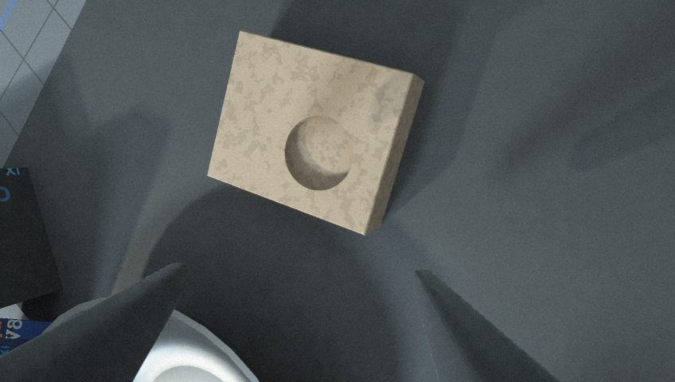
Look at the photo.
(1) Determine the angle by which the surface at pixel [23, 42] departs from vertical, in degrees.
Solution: 90°.
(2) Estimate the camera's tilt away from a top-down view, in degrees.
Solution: 22°.
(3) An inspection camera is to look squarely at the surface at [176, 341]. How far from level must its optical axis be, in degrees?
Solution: 58°.
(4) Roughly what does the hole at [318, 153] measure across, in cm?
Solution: 3 centimetres.
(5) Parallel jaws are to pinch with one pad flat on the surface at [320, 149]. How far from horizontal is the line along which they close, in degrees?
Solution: 90°.
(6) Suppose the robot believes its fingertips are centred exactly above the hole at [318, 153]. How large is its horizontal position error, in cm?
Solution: 4 centimetres.
